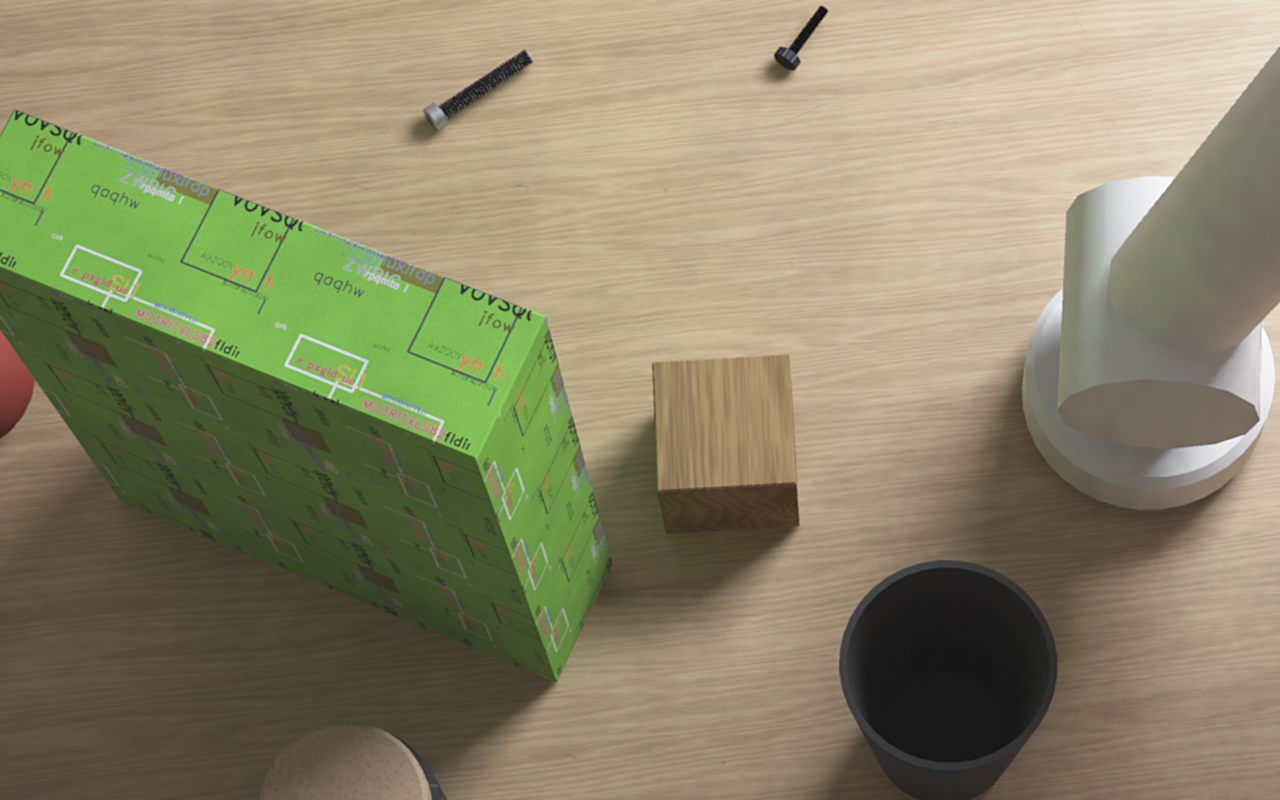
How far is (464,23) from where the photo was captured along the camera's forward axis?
1472 millimetres

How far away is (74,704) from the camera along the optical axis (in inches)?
54.06

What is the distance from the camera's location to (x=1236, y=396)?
1.25 m

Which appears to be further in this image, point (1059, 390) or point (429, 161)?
point (429, 161)

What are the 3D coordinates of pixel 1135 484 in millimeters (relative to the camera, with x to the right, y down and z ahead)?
(206, 35, 1340)

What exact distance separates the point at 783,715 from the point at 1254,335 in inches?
9.99

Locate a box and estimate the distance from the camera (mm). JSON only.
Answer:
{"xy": [302, 395], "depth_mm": 1111}

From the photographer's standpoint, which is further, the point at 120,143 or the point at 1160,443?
the point at 120,143

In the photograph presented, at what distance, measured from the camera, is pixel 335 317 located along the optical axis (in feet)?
3.65

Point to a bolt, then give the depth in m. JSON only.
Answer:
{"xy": [476, 90], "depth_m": 1.450}

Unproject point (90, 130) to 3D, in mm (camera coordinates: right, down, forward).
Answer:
(-250, -123, 1467)

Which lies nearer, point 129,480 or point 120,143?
point 129,480

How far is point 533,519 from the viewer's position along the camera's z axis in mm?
1205

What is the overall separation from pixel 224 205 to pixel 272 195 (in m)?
0.32

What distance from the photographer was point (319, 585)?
1.38 meters

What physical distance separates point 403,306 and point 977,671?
0.35 meters

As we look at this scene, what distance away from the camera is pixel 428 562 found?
4.131 feet

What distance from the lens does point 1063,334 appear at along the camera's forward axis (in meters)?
1.29

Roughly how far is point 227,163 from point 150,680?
0.794ft
